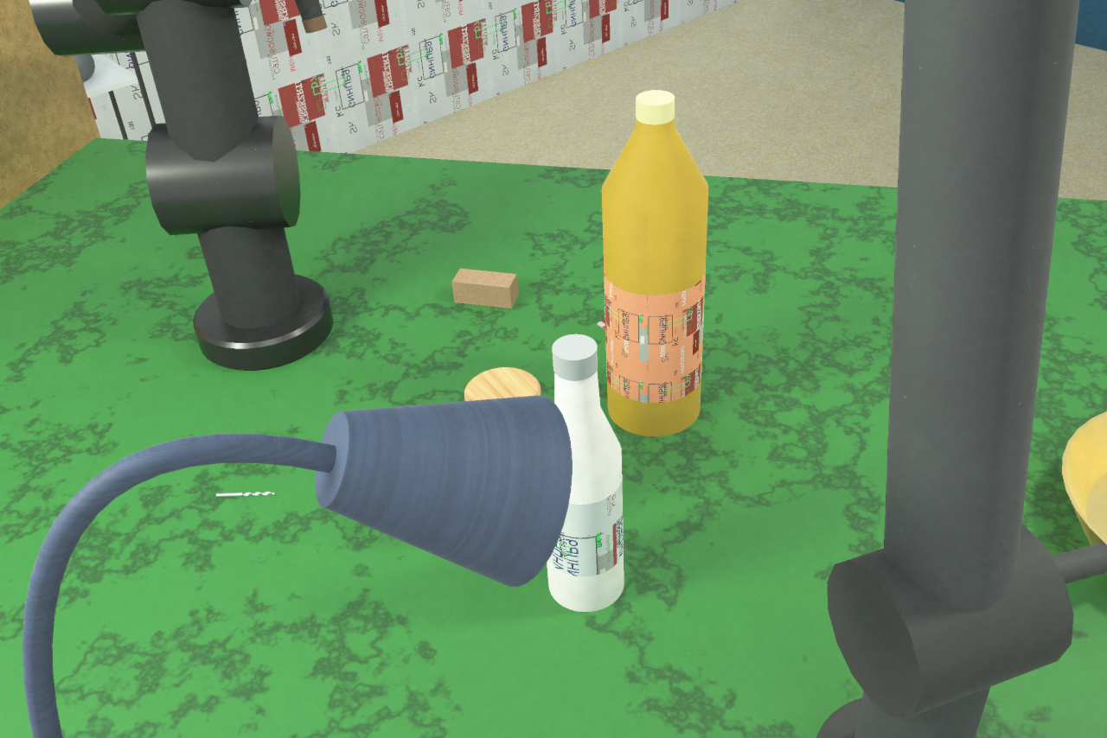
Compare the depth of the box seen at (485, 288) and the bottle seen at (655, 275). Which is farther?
the box

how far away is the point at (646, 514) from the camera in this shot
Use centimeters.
approximately 91.0 cm

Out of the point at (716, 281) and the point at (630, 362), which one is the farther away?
the point at (716, 281)

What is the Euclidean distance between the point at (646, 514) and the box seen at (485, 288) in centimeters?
approximately 36.5 cm

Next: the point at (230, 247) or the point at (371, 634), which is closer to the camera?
the point at (371, 634)

